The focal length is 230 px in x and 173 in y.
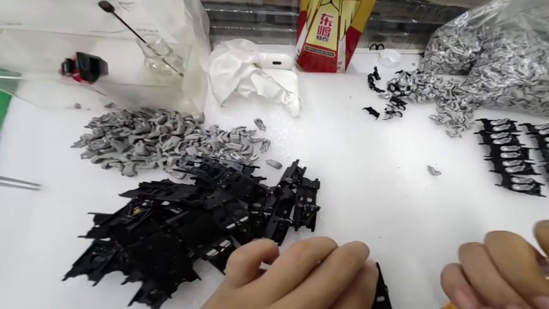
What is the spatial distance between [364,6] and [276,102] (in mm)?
134

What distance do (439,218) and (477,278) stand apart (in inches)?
3.98

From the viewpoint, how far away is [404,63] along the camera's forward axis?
0.309 meters

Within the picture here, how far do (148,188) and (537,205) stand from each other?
36.5 centimetres

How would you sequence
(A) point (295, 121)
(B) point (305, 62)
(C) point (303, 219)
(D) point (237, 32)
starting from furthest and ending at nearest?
(D) point (237, 32) → (B) point (305, 62) → (A) point (295, 121) → (C) point (303, 219)

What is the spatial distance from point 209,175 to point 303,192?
7.5 cm

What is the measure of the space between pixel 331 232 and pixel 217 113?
184 millimetres

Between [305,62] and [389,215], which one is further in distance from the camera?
[305,62]

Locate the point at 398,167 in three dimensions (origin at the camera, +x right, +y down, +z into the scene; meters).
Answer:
(0.125, 0.017, 0.212)

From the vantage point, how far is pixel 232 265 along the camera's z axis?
13.3 cm

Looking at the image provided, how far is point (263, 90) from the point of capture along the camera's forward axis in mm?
235

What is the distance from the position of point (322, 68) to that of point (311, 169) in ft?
0.542

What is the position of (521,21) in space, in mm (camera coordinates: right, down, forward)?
(266, -195, 214)

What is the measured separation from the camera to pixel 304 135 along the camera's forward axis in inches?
9.30

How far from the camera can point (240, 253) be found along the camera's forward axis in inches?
5.27

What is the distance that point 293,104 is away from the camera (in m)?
0.242

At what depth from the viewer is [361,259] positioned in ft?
0.397

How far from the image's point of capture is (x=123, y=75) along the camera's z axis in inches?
7.89

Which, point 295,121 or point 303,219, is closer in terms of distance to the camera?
point 303,219

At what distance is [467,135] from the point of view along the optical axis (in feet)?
0.754

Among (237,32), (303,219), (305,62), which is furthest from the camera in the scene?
(237,32)

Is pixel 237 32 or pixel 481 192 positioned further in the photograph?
pixel 237 32

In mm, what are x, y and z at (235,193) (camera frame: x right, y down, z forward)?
(-28, 39, 183)
